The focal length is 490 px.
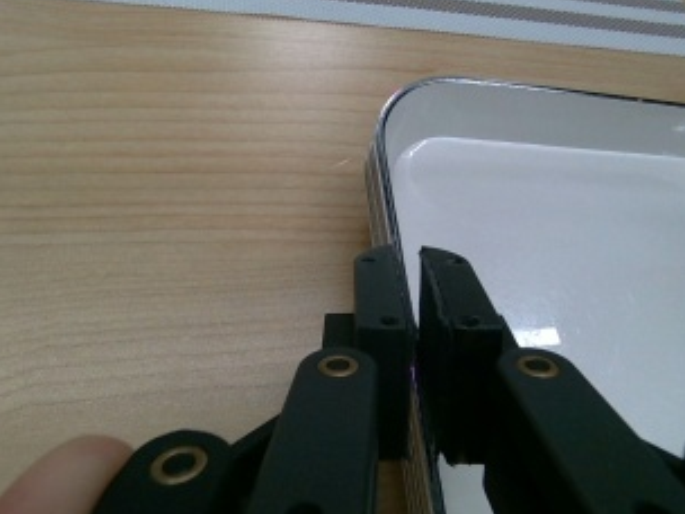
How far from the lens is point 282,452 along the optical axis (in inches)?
2.18

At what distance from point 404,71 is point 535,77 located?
0.198ft

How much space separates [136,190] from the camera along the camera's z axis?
0.14 metres

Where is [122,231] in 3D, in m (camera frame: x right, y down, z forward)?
(-0.060, -0.007, 0.136)

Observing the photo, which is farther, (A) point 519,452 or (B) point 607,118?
(B) point 607,118

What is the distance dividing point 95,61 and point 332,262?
104 millimetres

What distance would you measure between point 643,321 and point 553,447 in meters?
0.12

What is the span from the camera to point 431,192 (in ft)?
0.53

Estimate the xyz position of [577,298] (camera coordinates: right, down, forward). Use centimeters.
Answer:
(7.3, 1.3, 14.8)

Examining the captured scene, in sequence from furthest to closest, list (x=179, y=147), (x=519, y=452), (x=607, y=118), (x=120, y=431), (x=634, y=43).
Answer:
(x=634, y=43) → (x=607, y=118) → (x=179, y=147) → (x=120, y=431) → (x=519, y=452)

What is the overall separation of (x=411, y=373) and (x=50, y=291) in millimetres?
96

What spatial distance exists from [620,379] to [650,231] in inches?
2.69

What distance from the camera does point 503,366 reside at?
0.230 ft

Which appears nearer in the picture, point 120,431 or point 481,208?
point 120,431

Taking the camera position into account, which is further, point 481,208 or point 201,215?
point 481,208

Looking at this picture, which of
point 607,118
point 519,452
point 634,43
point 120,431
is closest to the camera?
point 519,452

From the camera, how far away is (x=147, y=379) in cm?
11.8

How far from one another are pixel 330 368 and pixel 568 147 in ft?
0.51

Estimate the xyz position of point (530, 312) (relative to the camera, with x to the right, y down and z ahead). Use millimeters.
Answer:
(55, 16, 140)

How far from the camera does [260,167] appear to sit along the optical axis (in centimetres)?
15.5

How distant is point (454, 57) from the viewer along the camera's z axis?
0.664 feet

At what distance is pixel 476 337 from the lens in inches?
2.90

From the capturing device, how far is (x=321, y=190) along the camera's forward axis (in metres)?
0.15
